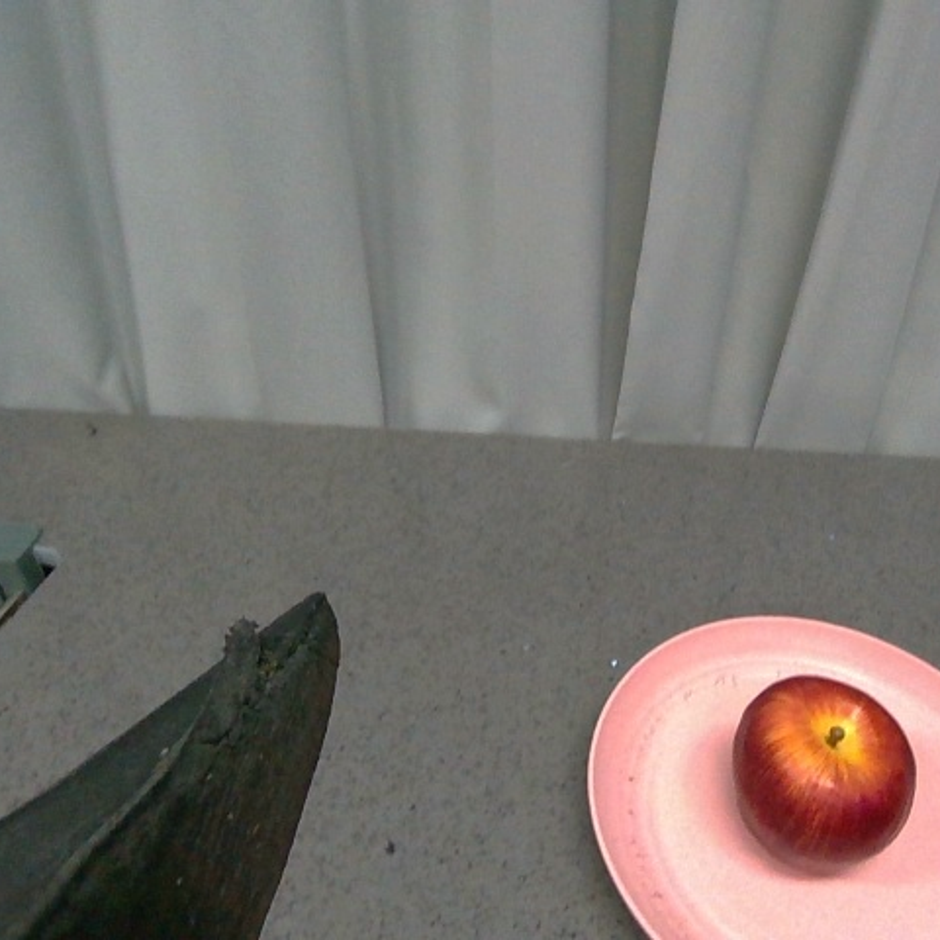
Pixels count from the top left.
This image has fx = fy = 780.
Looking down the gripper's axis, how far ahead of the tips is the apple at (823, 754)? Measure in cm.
Roughly 15.5 centimeters
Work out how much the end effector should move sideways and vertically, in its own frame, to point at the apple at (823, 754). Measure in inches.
Right 3.7 inches and down 8.1 inches
